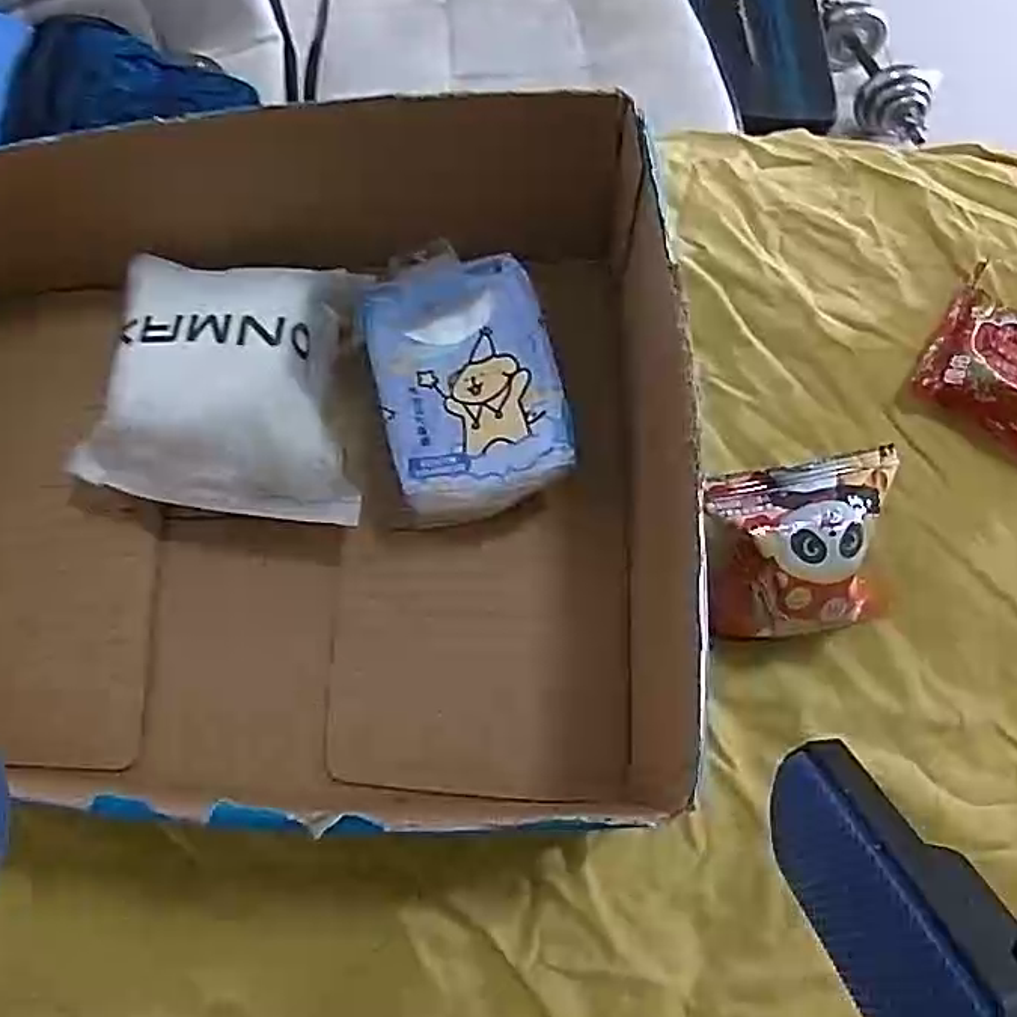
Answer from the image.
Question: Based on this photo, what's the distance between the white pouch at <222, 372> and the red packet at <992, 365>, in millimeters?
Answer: 334 mm

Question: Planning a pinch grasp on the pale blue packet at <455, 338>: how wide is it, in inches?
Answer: 2.8 in

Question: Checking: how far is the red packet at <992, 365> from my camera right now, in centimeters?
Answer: 34.9 cm

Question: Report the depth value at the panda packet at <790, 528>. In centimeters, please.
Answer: 31.3 cm

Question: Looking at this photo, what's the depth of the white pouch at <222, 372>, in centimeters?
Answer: 35.3 cm

